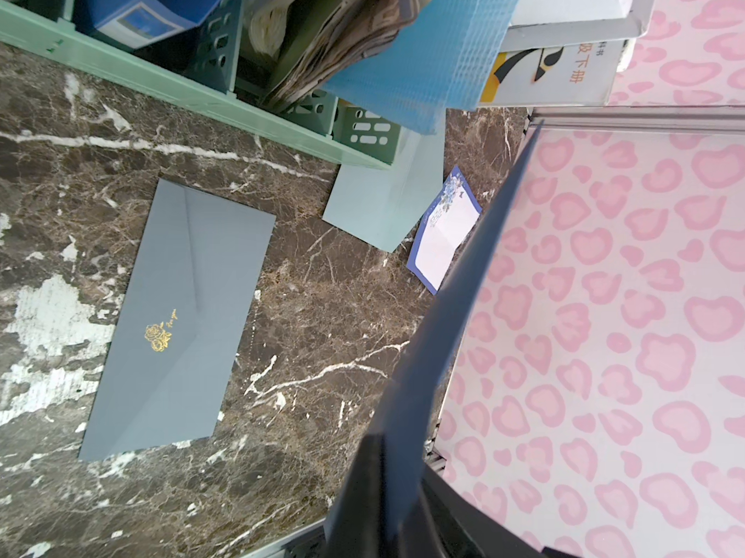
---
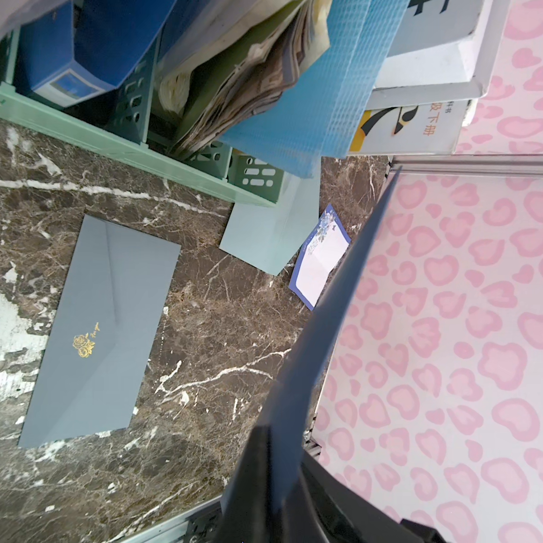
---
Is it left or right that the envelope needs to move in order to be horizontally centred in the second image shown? right
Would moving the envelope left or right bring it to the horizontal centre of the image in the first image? right
